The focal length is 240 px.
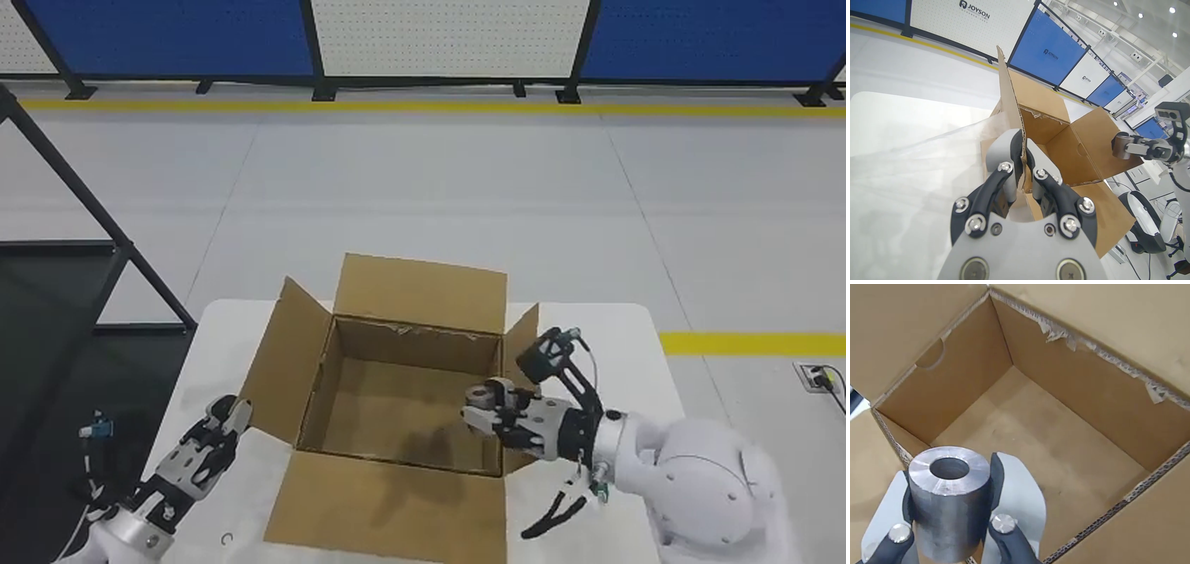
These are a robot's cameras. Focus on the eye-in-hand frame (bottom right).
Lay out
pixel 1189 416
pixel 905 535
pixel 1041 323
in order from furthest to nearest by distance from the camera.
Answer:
pixel 1041 323 > pixel 1189 416 > pixel 905 535

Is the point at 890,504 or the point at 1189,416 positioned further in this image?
the point at 1189,416

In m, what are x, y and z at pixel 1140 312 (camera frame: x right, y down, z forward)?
(0.115, -0.106, 0.273)

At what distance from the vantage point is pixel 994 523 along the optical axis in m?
0.079

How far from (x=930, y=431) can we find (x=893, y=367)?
147mm

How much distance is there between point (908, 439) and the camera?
352mm

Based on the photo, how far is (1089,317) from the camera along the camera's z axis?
29.1 centimetres

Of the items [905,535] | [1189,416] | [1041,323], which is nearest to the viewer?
[905,535]

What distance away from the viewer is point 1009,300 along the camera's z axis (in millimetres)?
344

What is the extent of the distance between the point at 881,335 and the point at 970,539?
11.95 inches

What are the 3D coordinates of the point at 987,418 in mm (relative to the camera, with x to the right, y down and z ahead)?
(-62, -7, 449)

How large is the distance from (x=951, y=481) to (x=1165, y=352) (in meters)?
0.238

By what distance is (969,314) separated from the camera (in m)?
0.351

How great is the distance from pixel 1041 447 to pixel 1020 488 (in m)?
0.309

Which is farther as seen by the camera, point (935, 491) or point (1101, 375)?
point (1101, 375)

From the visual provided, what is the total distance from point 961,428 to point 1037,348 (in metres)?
0.195

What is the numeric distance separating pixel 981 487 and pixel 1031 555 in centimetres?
3.3

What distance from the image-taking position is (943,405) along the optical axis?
1.363 feet

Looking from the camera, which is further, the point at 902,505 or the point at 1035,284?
the point at 1035,284

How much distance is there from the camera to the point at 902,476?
0.100m

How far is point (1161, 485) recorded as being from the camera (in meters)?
0.204

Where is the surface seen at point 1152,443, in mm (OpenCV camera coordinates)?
(150, 26, 309)

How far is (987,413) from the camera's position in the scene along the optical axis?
45.2 centimetres
